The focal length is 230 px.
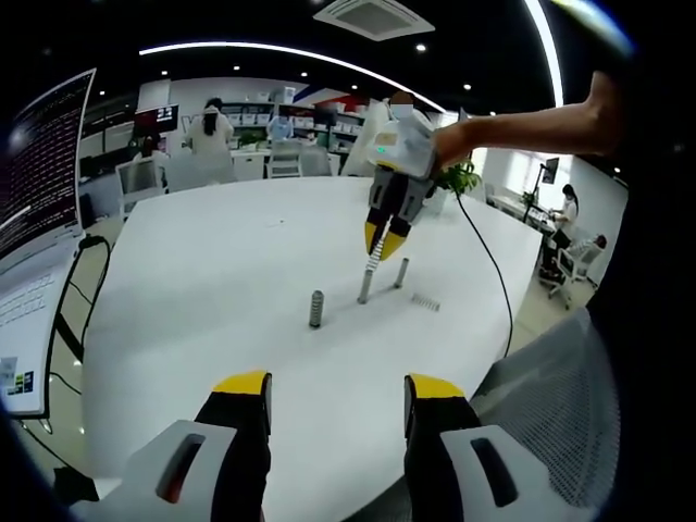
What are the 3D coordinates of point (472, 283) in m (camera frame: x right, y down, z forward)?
(0.305, 0.028, 0.477)

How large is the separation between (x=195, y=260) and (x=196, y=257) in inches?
0.53

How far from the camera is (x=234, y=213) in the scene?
0.631m

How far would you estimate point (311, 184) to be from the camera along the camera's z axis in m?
1.076

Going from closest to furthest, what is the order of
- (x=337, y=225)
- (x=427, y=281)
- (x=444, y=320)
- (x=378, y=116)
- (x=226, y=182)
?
(x=444, y=320)
(x=427, y=281)
(x=337, y=225)
(x=226, y=182)
(x=378, y=116)

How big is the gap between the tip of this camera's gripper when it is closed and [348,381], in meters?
0.148

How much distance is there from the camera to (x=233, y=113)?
3.976 meters

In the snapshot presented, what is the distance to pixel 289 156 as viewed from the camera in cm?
273.1

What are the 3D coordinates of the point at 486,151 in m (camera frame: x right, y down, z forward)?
(3.518, -2.904, 4.229)

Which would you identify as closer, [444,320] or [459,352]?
[459,352]

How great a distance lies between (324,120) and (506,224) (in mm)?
3666

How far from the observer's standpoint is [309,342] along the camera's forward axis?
28.8cm

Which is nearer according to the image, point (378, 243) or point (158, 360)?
point (158, 360)

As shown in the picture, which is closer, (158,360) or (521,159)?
(158,360)

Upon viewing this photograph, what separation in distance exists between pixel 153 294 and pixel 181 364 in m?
0.170

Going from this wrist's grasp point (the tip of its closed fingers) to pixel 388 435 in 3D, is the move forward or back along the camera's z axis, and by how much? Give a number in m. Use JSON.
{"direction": "forward", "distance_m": 0.075}

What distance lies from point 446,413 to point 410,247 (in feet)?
1.813

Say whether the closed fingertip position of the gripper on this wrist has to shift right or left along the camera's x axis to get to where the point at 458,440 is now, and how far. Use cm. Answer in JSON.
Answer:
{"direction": "right", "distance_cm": 3.2}

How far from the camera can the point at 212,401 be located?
0.221 feet

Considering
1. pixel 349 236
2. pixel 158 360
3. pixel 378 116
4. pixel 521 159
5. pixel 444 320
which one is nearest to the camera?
pixel 158 360

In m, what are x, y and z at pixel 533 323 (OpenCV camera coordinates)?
(1.862, 0.509, 1.621)

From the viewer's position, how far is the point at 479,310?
1.279ft

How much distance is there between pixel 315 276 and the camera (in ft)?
1.363

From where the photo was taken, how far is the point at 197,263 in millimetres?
392

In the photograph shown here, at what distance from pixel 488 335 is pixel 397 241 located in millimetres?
239

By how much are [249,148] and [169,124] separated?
55.81 inches

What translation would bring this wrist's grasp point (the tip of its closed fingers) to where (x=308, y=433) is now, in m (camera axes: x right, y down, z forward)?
(-0.037, 0.101, 0.069)
